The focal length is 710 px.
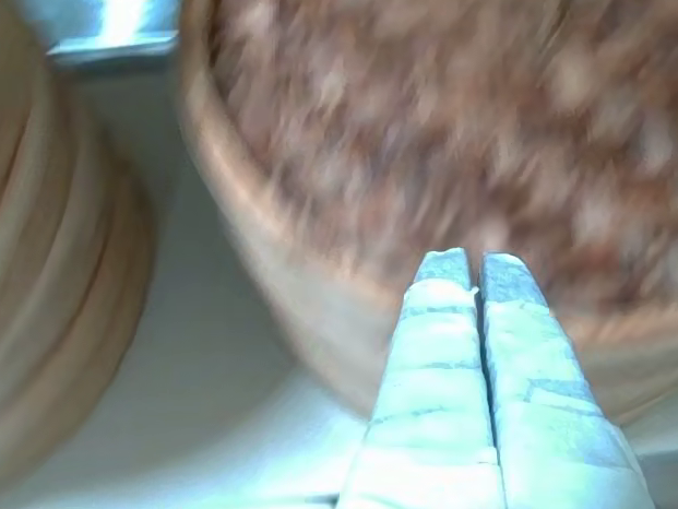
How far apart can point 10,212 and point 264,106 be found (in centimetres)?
11.0

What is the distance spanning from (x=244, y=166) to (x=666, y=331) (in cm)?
15.1

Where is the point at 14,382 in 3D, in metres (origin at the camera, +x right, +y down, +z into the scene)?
(-0.144, 0.058, 0.330)

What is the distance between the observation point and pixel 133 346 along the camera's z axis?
16.17 inches

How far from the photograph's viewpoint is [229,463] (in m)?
0.379

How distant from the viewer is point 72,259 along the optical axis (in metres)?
0.340

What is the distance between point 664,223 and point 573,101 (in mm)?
55

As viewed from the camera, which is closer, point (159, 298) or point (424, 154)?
point (424, 154)

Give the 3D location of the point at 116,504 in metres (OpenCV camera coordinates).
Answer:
(-0.116, 0.132, 0.378)

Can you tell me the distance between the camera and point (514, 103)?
0.253 metres

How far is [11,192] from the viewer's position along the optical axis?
29.0cm

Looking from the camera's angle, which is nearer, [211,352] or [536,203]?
[536,203]

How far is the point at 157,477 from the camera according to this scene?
15.00 inches

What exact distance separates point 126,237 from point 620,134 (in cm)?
26.0

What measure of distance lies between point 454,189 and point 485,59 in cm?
5.4

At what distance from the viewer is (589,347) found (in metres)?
0.215

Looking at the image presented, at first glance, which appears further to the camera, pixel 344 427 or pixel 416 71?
pixel 344 427

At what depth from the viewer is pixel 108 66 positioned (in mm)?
498

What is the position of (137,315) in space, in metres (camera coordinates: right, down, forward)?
(-0.112, 0.035, 0.411)

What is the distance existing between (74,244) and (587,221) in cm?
23.1

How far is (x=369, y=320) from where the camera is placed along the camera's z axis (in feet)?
0.792
